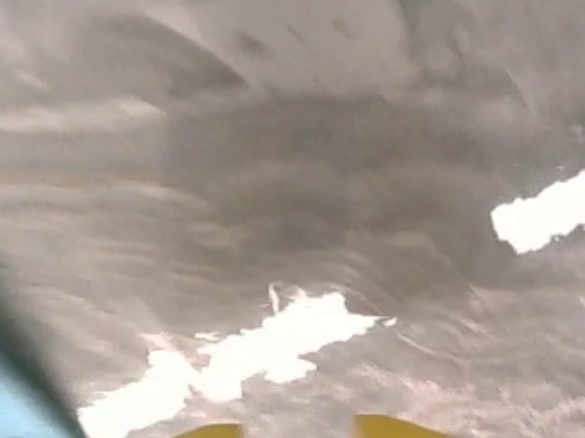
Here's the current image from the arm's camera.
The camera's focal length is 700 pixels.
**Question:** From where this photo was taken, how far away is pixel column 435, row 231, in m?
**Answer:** about 0.107 m

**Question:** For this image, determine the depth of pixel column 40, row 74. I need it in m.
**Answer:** about 0.100 m

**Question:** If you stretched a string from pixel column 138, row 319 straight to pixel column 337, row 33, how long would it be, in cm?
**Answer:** about 5.6 cm

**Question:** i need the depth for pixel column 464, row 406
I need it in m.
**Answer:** about 0.119 m

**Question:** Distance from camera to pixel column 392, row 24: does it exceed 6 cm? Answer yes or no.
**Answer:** yes

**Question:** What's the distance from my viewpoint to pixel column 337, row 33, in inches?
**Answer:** about 3.8 in

